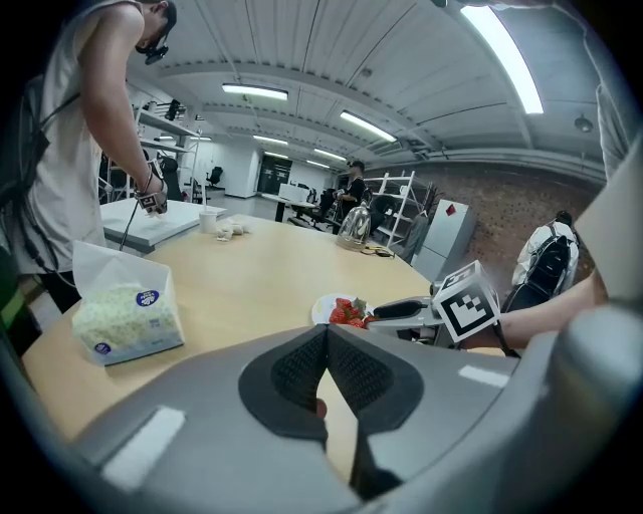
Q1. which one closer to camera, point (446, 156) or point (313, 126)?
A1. point (446, 156)

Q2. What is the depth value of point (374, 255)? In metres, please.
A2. 0.75 m

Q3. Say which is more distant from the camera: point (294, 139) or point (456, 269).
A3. point (294, 139)

